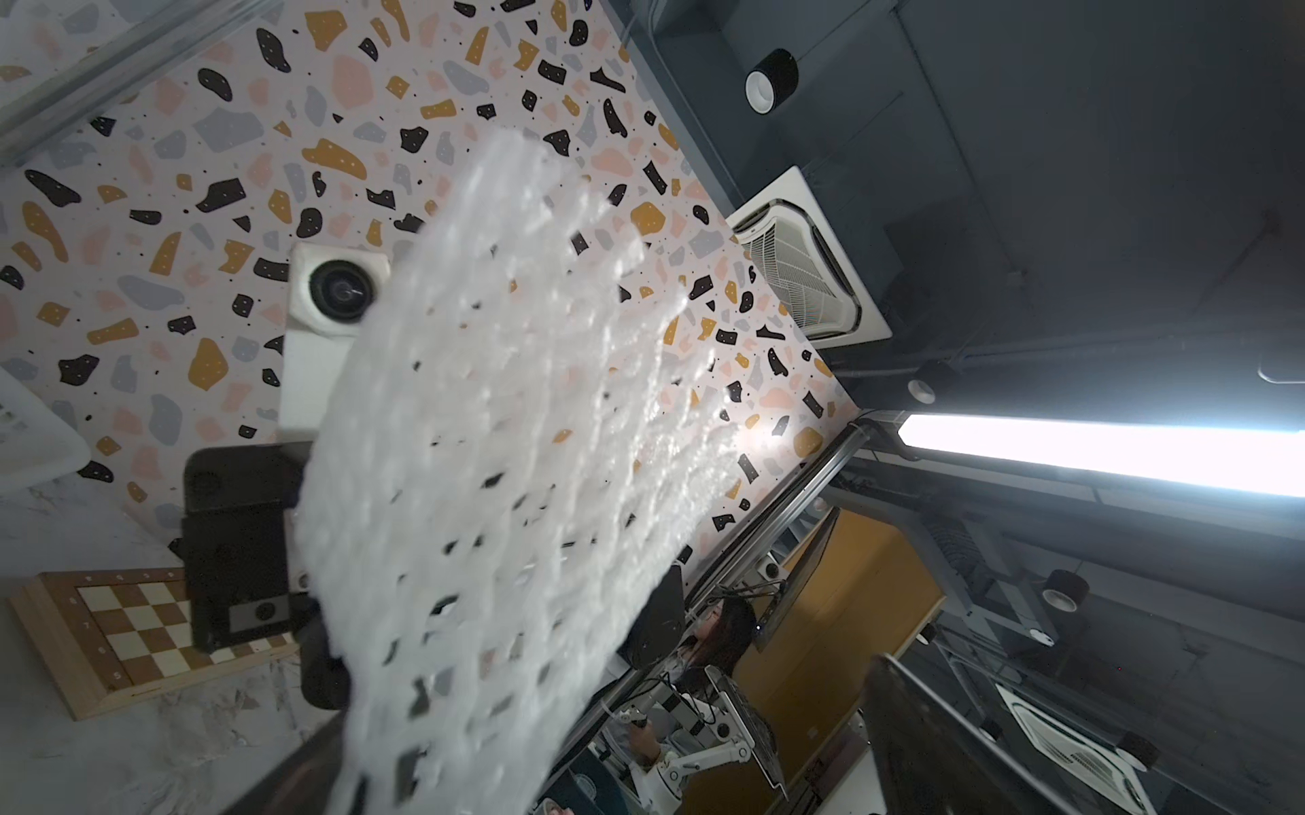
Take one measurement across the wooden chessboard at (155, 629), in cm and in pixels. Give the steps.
Actual size ≈ 12.3 cm
Edge pixels: (137, 569), (173, 689)
Size in the image = sqrt((173 - 137)^2 + (689 - 569)^2) = 125 px
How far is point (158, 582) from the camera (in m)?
0.470
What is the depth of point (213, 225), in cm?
59.3
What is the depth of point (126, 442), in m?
0.574
